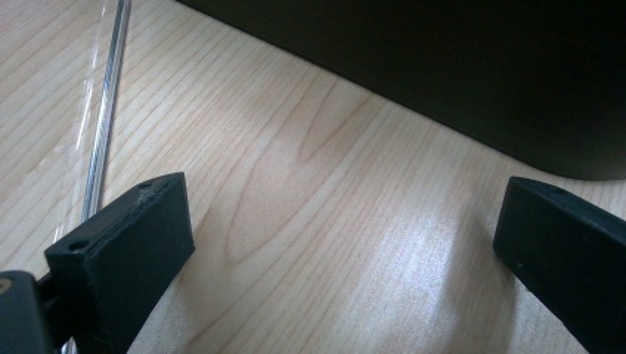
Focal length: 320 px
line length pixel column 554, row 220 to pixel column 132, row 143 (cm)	12.3
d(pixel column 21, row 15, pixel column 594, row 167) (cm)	22.2
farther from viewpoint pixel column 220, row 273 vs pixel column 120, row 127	pixel column 120, row 127
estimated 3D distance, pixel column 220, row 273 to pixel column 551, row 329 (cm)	9.2
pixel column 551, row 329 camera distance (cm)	8.6
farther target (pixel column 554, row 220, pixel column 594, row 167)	pixel column 594, row 167
